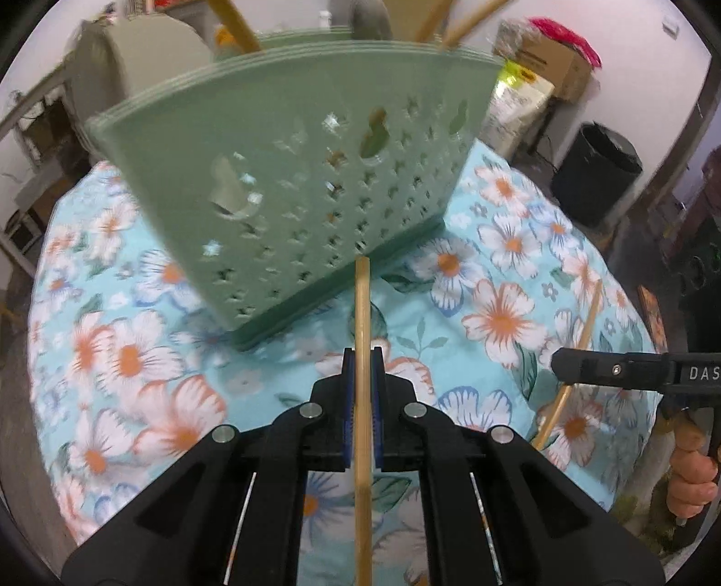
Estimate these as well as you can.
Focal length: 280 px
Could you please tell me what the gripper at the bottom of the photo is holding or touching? A thin wooden stick
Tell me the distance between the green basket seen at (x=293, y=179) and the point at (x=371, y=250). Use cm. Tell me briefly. About 8.7 cm apart.
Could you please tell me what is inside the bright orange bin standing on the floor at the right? The bin on the floor at the right is black, not orange, and its contents can't be clearly seen.
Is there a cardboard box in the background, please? Yes, there is.
